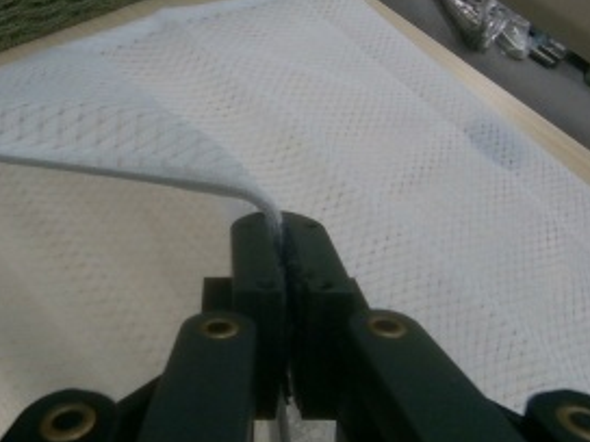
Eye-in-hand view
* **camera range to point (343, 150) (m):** 0.31
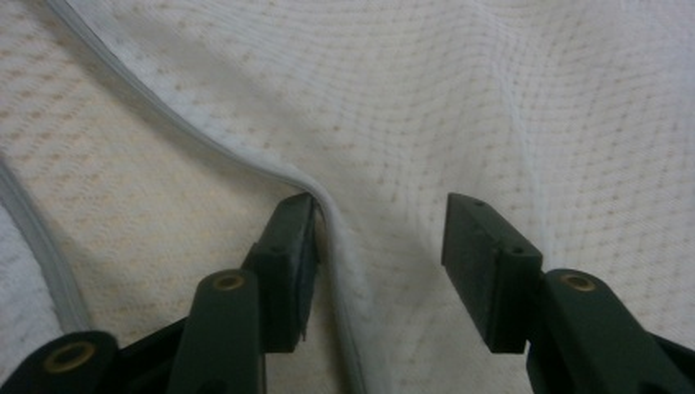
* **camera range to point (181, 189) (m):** 0.11
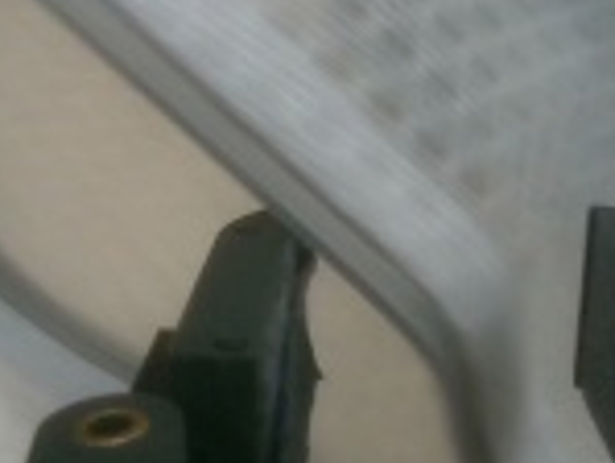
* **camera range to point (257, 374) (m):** 0.07
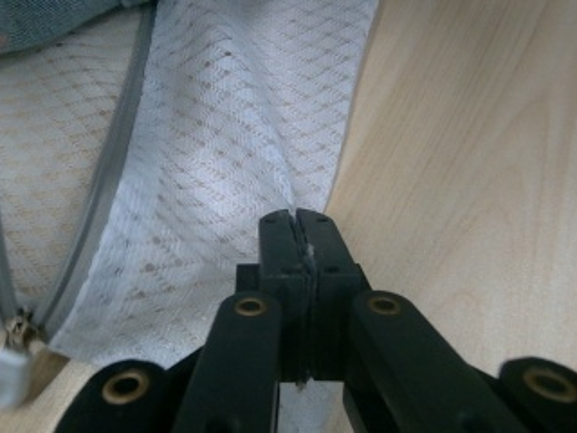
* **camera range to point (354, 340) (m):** 0.07
